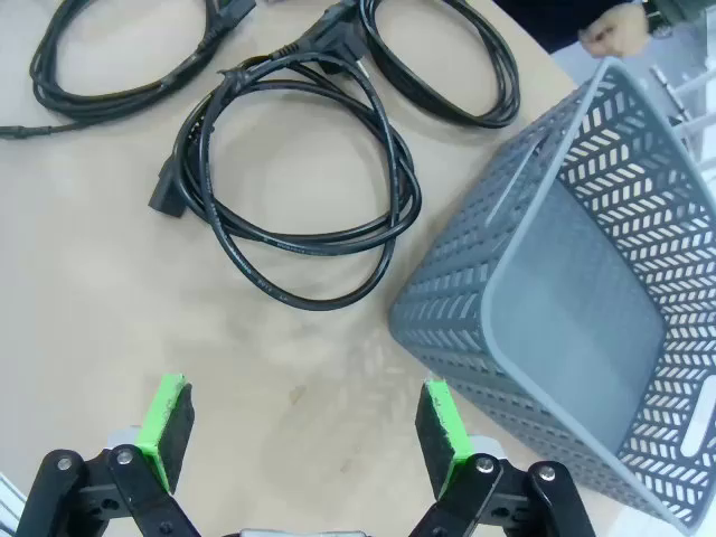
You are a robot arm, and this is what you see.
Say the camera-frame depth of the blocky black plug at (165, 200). 21.5 centimetres
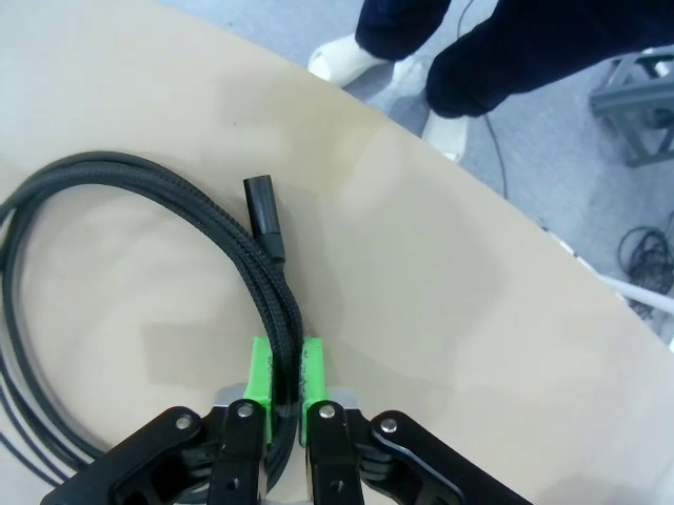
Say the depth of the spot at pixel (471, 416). 17.0 centimetres
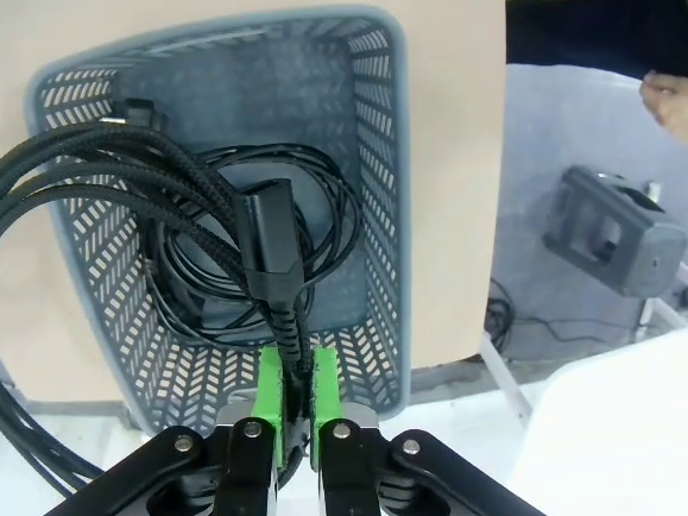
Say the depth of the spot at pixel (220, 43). 28.0 centimetres
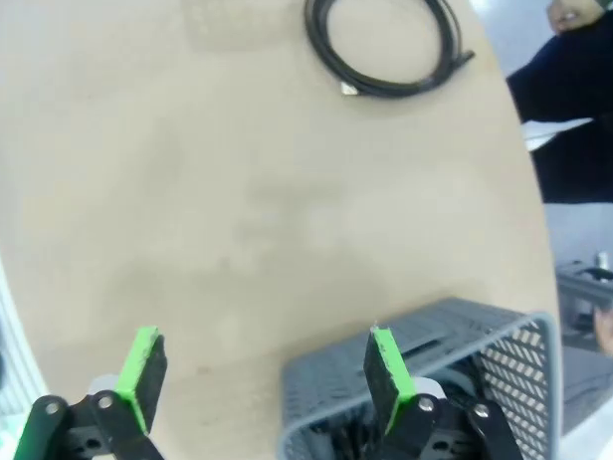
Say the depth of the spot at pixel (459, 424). 8.3 centimetres
